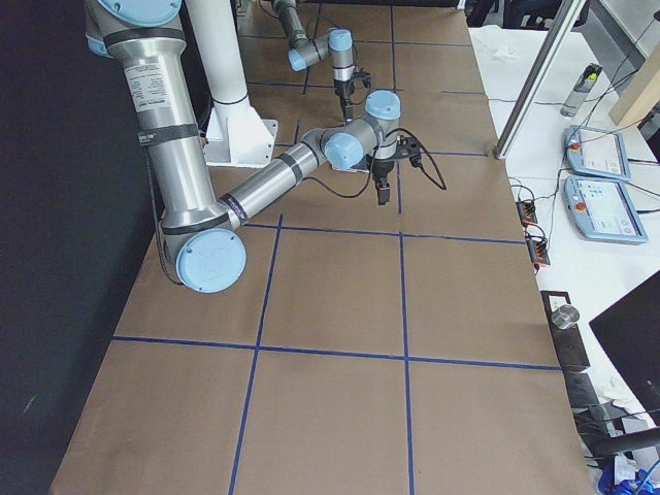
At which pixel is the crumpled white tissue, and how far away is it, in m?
(503, 54), 2.036 m
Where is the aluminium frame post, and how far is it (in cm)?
(567, 20), 101.9 cm
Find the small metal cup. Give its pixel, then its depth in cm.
(563, 317), 108.6 cm
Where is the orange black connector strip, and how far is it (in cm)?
(537, 250), 128.3 cm
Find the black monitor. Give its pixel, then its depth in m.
(628, 329), 0.886 m
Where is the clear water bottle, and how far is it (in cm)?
(581, 89), 167.6 cm
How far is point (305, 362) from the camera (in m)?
1.00
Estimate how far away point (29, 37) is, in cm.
75.4
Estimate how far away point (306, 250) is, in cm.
120.3
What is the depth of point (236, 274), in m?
0.67
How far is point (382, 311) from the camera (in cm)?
108.4
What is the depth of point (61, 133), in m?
0.88
